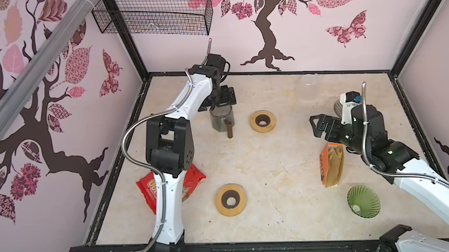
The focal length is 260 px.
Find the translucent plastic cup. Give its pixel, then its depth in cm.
(309, 86), 115.3 cm
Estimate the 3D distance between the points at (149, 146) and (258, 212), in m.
0.438
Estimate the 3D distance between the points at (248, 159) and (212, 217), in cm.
22.6
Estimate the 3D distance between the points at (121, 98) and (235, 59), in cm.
50.7
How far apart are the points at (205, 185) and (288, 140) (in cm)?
33.9
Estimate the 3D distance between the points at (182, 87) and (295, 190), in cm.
65.6
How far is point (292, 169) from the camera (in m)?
0.936
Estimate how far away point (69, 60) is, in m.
0.782
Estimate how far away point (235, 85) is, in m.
1.199
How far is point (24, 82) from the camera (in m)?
0.601
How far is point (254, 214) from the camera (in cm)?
84.1
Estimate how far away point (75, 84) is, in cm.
81.1
